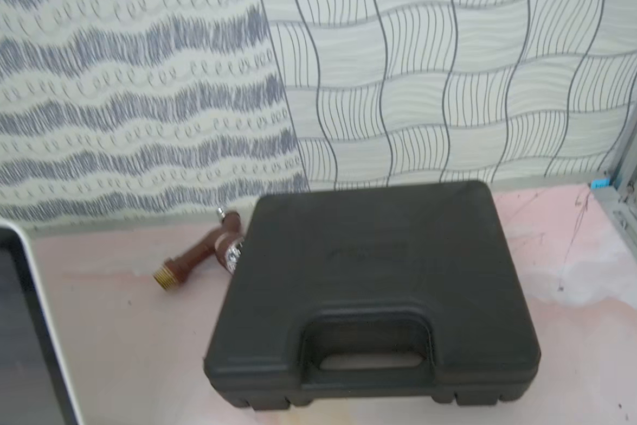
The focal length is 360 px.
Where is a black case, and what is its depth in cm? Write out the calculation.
Position in the image: (373, 287)
Edge pixels: (224, 299), (522, 292)
Span in the image = sqrt((522 - 224)**2 + (299 - 292)**2) = 298 px
Actual span ~ 22.0 cm
Distance = focal length * actual span / span in the image = 360 * 22.0 / 298 = 26.6 cm
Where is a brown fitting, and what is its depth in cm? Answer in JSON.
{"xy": [202, 252], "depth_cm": 38.1}
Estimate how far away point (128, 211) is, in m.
0.473
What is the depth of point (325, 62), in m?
0.364
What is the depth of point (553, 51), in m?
0.369
